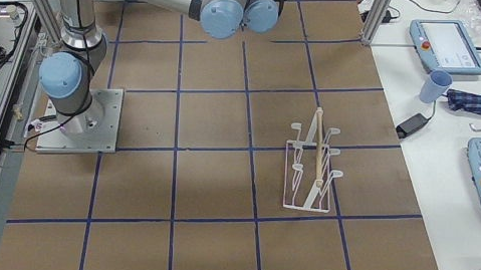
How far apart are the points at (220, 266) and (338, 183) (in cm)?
43.7
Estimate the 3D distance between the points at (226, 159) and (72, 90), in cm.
49.2
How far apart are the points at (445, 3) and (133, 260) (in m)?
1.705
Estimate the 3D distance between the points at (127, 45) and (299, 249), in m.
0.972
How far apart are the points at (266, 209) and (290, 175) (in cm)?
13.6
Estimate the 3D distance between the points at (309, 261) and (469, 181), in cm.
63.4
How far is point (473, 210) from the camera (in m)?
1.149
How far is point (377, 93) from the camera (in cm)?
128.7
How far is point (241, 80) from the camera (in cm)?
131.9
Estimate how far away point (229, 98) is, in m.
1.281
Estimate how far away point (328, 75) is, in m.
1.328
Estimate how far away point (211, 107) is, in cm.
126.2
